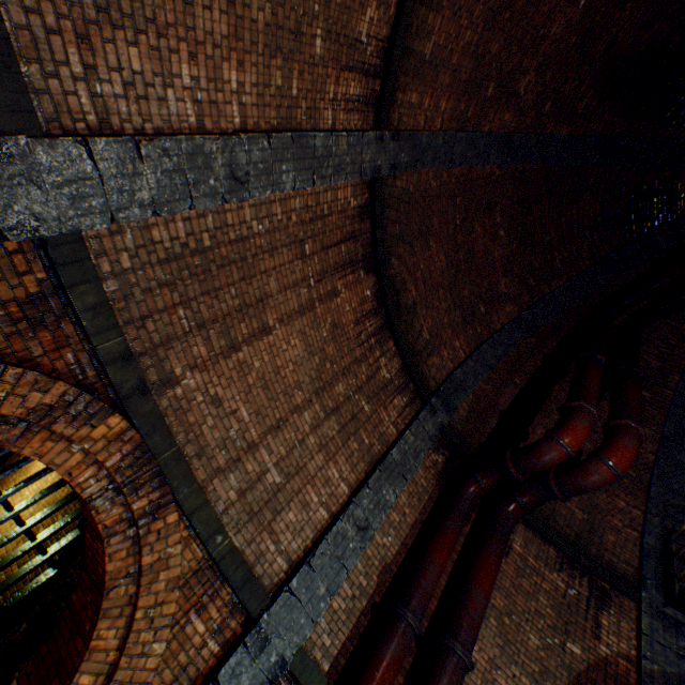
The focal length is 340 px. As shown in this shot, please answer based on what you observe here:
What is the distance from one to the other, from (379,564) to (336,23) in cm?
775

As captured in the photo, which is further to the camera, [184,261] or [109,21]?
[184,261]

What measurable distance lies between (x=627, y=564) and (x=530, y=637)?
3031 millimetres

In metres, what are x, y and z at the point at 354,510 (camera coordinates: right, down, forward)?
(0.20, 2.71, 5.53)

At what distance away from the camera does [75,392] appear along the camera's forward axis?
3113 mm

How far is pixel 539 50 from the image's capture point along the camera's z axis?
7.15 metres

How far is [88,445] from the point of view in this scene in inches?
128

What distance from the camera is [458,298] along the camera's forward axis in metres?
9.04

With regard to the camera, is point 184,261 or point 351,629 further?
point 351,629

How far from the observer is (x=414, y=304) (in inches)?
318

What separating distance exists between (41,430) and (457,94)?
8544 mm

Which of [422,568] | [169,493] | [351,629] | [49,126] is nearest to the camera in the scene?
[49,126]

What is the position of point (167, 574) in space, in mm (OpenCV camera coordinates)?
(-1908, 2527, 3734)

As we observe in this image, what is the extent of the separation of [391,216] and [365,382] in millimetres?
3426

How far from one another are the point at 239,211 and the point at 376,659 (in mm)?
5990

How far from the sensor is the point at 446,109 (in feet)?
22.7

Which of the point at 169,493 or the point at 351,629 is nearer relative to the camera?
the point at 169,493

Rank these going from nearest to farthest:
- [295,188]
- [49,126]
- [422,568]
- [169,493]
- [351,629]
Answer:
[49,126], [169,493], [295,188], [351,629], [422,568]

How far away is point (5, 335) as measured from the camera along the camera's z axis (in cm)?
278

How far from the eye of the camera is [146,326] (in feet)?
12.0

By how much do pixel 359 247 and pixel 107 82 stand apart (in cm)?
428

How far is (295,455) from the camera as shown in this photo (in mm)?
5281

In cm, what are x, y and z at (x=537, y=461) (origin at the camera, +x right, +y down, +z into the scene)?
(337, 206, 591)
